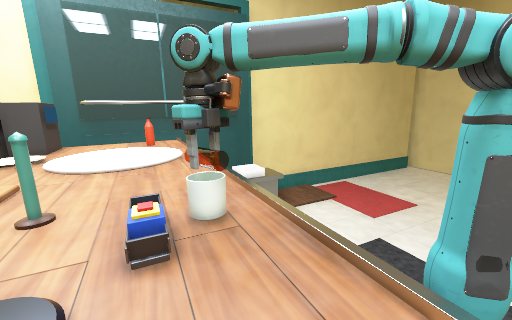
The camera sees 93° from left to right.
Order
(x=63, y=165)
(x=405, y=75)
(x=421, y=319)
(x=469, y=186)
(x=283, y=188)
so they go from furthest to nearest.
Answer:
(x=405, y=75), (x=283, y=188), (x=63, y=165), (x=469, y=186), (x=421, y=319)

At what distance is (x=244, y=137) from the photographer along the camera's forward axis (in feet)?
9.88

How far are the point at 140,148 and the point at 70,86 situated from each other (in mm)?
1382

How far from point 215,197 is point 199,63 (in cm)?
26.6

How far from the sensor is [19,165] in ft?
1.61

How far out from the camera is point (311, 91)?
3.47 m

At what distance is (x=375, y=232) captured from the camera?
7.471ft

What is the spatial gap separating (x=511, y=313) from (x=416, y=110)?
13.188 feet

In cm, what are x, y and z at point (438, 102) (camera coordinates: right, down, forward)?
(318.0, -100.2, 422.3)

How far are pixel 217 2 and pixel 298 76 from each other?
4.425ft

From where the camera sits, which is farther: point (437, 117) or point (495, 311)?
point (437, 117)

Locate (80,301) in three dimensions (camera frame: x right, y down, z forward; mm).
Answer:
(-220, 177, 303)

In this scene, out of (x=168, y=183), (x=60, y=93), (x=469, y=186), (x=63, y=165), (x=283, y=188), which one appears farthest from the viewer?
(x=283, y=188)

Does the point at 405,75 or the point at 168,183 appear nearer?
the point at 168,183

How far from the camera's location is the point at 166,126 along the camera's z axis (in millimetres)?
2600

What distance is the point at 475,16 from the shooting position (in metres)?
0.36

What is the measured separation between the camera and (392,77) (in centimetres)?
412.8

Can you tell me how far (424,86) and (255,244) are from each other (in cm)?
523.3

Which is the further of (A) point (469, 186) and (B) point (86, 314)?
(A) point (469, 186)

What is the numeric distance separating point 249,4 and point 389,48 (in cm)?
300.9

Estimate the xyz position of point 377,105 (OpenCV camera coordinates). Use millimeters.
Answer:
(2050, -919, 4090)

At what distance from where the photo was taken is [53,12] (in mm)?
2060

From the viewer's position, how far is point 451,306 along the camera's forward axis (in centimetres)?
25.9
